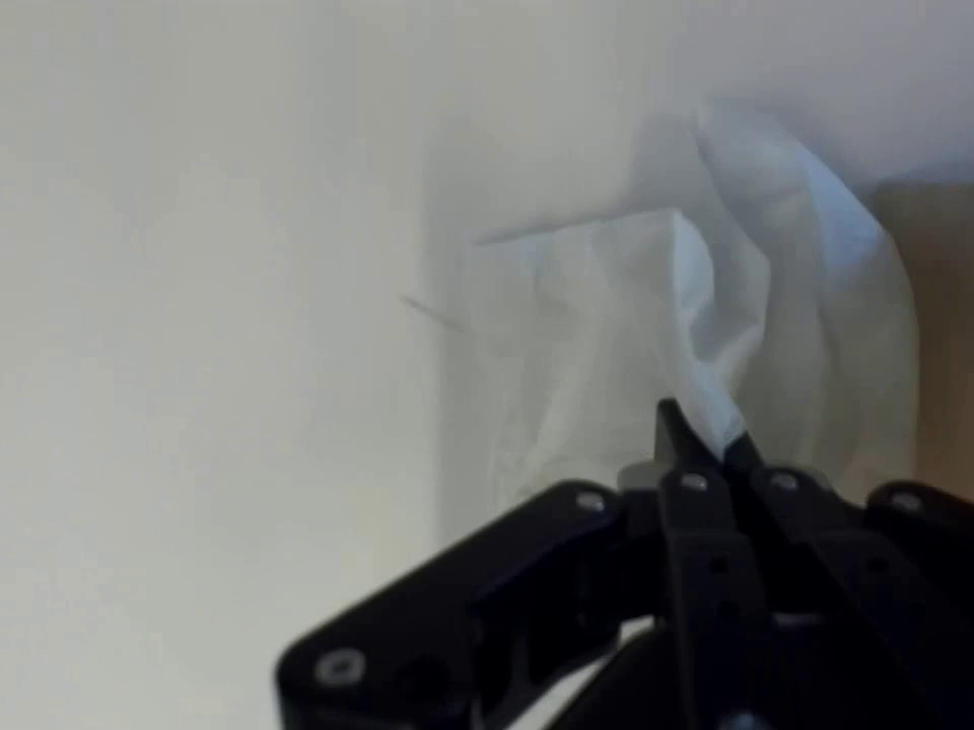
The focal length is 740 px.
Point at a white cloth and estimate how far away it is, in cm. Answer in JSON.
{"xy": [689, 331], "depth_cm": 16.2}
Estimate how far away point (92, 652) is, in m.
0.209
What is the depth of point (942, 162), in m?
0.200
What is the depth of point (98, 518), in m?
0.199
